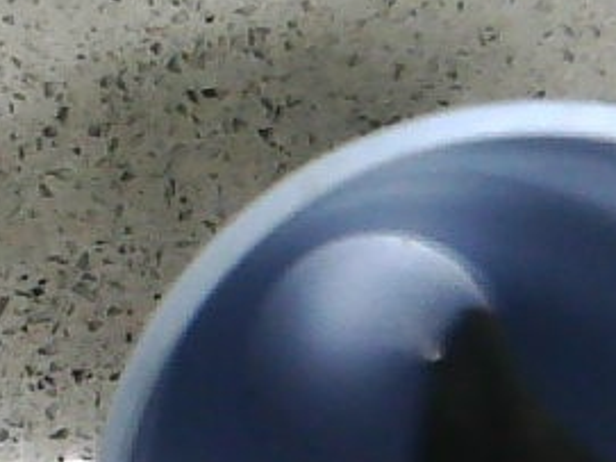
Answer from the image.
Question: The spot at x=403, y=344 — depth?
Answer: approximately 0.192 m

Question: Between the spot at x=612, y=399 and the spot at x=55, y=137, which is at greater depth?
Answer: the spot at x=55, y=137

Question: The spot at x=287, y=283 is how far from the camera?
Answer: approximately 0.191 m

Question: Please compute the straight-line distance between the spot at x=287, y=283 and the spot at x=55, y=137.
Answer: approximately 0.050 m

Question: The spot at x=346, y=190 and the spot at x=498, y=438: which of them is farther from the lens?
Answer: the spot at x=346, y=190

Question: How much distance separates the camera from the spot at x=510, y=322?
Answer: approximately 0.178 m

Question: Estimate the distance that separates the spot at x=510, y=322 and the spot at x=498, y=438.
Answer: approximately 0.073 m

